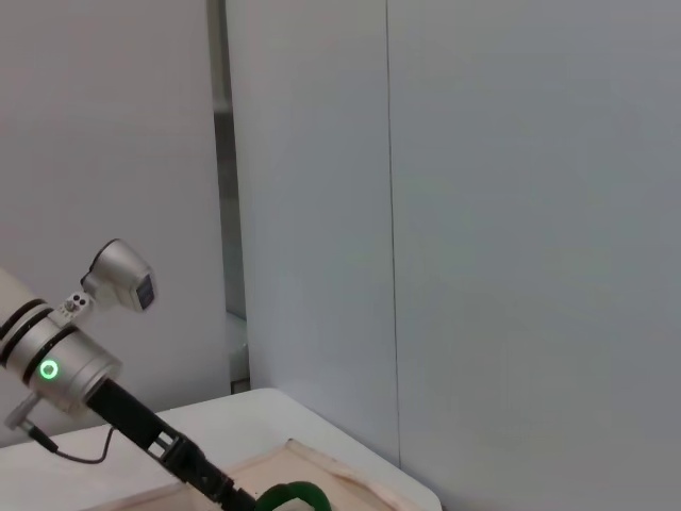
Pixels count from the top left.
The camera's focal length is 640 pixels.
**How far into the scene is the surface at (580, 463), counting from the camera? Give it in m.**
0.476 meters

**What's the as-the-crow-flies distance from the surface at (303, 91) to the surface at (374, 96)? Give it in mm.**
144 millimeters

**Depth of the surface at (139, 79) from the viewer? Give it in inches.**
34.3 inches

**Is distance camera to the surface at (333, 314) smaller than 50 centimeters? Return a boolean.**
false

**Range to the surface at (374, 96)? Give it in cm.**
63.8 centimeters

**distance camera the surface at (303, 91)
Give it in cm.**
75.4 centimeters

